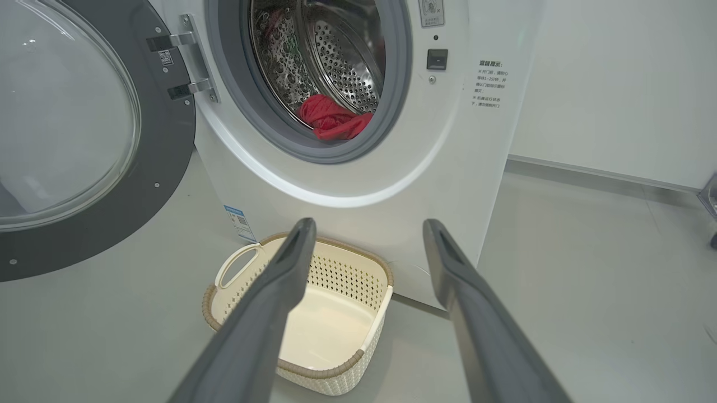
Of the point at <146, 207> and the point at <551, 121>, which has the smaller depth? Answer: point at <146, 207>
What's the spatial distance between the point at <146, 207> and the point at <287, 382> in centimetres? Answer: 37.7
Determine whether the point at <287, 382> or the point at <634, 195> is closer to the camera. Answer: point at <287, 382>
Using depth, how far is the point at <617, 21> from the point at <551, 121> in centimetres? Answer: 25.8
The point at <490, 258>: more than 130 centimeters from the lens or not? (Y/N) Answer: N
Estimate depth: the point at <617, 21>. In centimetres, please. Answer: 59.7
